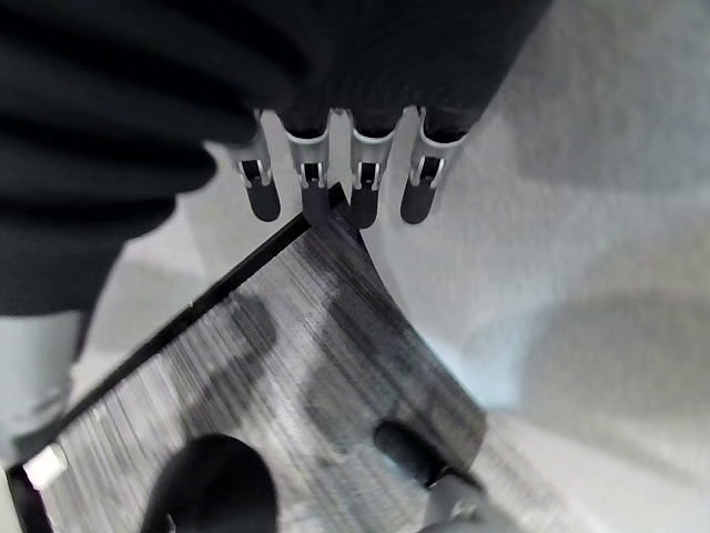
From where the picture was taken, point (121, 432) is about 0.686 m away.
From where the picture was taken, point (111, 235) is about 0.098 m away.
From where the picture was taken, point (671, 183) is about 0.081 m away.
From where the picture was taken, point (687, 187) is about 0.078 m away.
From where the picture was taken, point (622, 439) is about 0.163 m away.
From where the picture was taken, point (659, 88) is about 0.071 m away.
